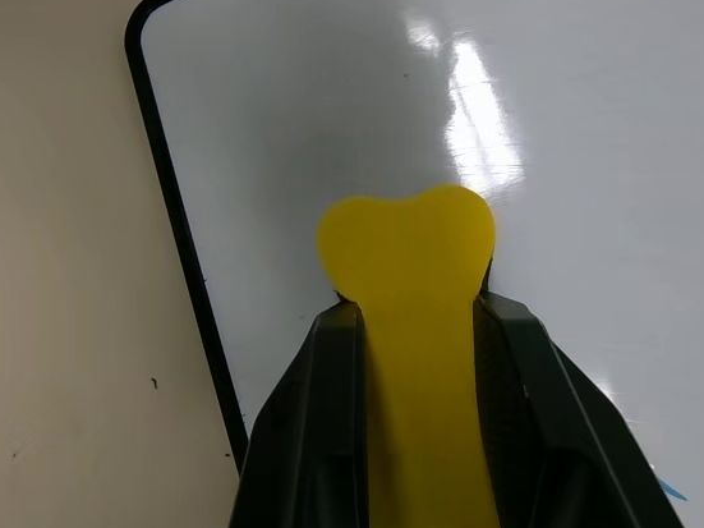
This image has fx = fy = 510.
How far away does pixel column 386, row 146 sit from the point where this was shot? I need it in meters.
about 0.127 m

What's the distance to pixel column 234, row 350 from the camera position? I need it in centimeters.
about 13.2 cm

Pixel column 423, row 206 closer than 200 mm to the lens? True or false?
true

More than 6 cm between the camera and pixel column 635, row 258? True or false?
true

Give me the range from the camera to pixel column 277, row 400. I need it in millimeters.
about 70 mm

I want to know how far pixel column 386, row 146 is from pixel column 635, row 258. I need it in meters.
about 0.066 m

